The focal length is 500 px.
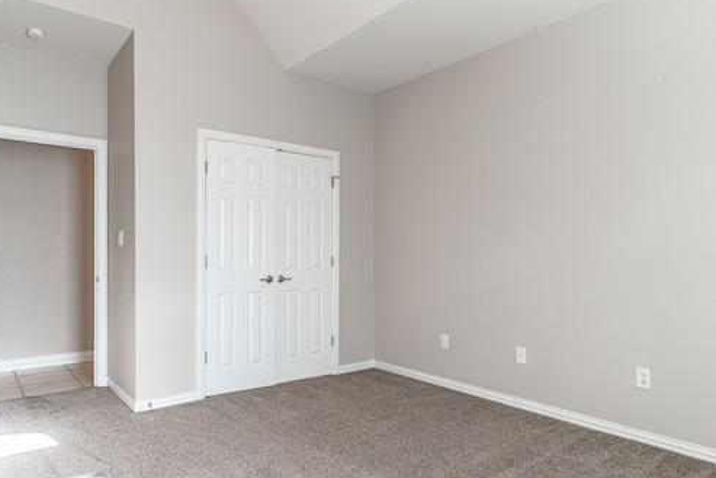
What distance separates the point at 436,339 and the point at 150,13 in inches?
131

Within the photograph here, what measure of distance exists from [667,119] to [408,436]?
7.75 feet

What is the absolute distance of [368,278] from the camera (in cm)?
484

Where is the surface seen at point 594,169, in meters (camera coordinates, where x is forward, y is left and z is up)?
(3.20, -1.50, 0.44)

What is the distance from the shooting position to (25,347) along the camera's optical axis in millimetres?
4787

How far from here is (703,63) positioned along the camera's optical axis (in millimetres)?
2762

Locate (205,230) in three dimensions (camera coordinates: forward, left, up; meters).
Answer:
(3.83, 1.17, 0.06)

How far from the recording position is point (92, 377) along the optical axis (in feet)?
14.5

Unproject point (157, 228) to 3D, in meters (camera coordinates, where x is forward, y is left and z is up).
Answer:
(3.61, 1.46, 0.07)

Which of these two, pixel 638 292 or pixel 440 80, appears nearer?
pixel 638 292

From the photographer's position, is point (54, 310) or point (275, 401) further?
point (54, 310)

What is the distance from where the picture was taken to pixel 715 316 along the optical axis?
105 inches

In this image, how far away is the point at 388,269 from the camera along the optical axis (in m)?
4.72

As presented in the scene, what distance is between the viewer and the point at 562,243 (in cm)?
335

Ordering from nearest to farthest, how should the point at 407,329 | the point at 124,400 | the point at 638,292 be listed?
the point at 638,292 → the point at 124,400 → the point at 407,329

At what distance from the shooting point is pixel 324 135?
4560 millimetres

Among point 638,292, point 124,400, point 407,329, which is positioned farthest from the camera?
point 407,329

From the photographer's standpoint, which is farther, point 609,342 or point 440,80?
point 440,80

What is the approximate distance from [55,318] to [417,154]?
3.94 meters

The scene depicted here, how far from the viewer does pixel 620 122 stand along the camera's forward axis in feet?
10.1

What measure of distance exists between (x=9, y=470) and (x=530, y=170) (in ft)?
11.8

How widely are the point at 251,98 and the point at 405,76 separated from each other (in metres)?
1.33

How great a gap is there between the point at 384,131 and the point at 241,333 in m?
2.29
